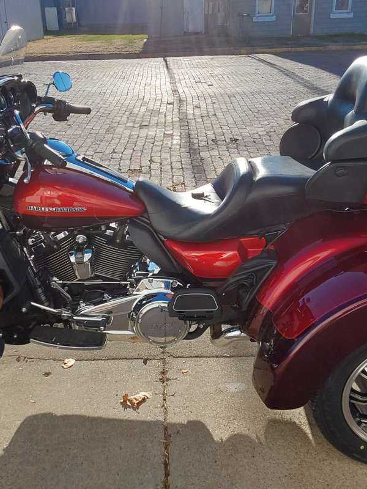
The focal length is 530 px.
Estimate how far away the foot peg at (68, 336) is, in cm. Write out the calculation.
Opposite edges: (29, 334), (105, 343)
True span ≈ 29.1 cm
Span in the image = √((105 − 29)² + (343 − 334)²) = 77 px
Depth = focal length × true span ÷ span in the image = 530 × 29.1 ÷ 77 = 200.3 cm
